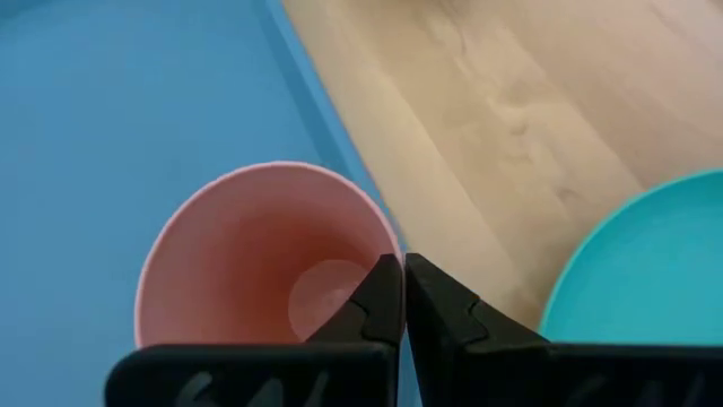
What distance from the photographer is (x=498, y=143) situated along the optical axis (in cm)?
23.6

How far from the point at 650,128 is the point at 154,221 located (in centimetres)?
32.6

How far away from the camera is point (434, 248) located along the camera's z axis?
219mm

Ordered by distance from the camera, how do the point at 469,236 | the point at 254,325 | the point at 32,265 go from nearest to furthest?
the point at 254,325 < the point at 469,236 < the point at 32,265

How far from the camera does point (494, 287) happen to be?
0.681ft

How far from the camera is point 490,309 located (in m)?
0.071

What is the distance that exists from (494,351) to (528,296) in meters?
0.176

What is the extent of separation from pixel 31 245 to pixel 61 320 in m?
0.061

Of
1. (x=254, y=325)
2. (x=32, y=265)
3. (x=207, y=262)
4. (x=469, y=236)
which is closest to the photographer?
(x=207, y=262)

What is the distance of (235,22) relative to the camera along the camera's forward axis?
293 mm

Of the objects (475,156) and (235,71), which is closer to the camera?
(475,156)

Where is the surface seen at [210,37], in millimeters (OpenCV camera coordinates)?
(-122, -132, 290)

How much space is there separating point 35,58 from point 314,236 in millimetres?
318

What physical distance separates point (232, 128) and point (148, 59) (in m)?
0.104

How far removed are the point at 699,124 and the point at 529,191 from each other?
0.381ft

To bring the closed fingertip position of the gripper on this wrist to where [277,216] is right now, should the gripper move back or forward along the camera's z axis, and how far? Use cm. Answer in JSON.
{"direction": "forward", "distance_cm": 2.9}

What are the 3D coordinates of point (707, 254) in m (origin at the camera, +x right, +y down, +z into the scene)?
(0.190, 0.028, 0.201)

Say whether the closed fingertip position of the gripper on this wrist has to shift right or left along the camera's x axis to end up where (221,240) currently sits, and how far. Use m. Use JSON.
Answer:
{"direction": "left", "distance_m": 0.061}

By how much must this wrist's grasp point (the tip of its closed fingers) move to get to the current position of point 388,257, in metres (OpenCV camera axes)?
(-0.004, -0.004, -0.008)

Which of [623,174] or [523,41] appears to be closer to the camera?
[623,174]

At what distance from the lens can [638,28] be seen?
253 millimetres

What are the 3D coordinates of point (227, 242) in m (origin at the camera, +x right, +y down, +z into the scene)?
(-0.050, 0.014, 0.134)

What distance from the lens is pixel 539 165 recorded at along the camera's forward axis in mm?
229

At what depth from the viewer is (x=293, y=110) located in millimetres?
259

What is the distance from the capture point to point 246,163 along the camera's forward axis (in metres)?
0.249

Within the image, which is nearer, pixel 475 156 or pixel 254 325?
pixel 254 325

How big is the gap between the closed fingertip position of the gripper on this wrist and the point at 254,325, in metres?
0.083
